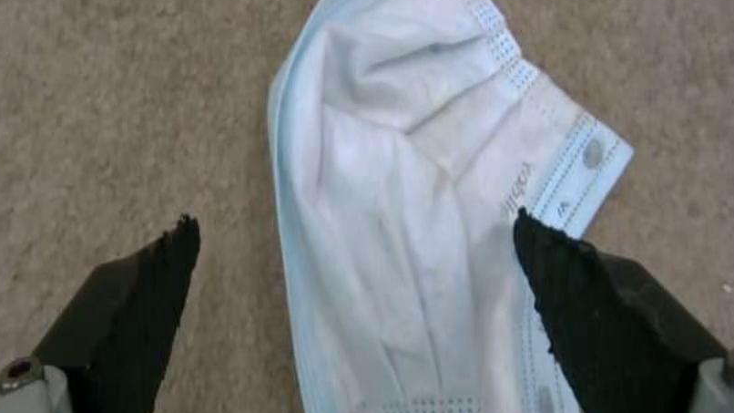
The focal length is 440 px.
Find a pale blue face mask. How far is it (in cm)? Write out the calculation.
Position in the image: (417, 130)
Edges: (278, 214), (621, 172)
Apparent size = sqrt((621 - 278)^2 + (214 - 172)^2) = 346 px
Real size ≈ 11.1 cm
Distance from the camera = focal length * real size / apparent size = 440 * 11.1 / 346 = 14.1 cm
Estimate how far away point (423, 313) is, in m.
0.127
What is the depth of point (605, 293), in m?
0.096
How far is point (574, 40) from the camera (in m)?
0.155
